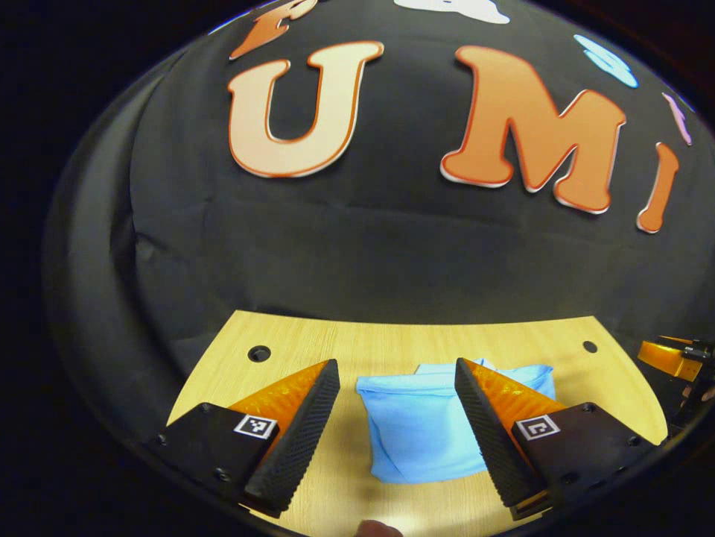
[request] More than 55 centimetres between the camera and point 386,218? True or false?
[reply] False
[request] More than 70 centimetres between the camera and point 531,330? True or false?
[reply] False
[request] More than 10 centimetres between the camera and point 407,109? True or false?
[reply] True
[request] More than 70 centimetres between the camera and point 343,384? True or false?
[reply] False
[request] More than 5 centimetres between the camera and point 492,387? True or false?
[reply] True
[request] More than 100 centimetres between the camera and point 350,277? True or false?
[reply] False
[request] distance point 531,330 and point 343,384
(Unit: centimetres) Digits only.
[reply] 46.4
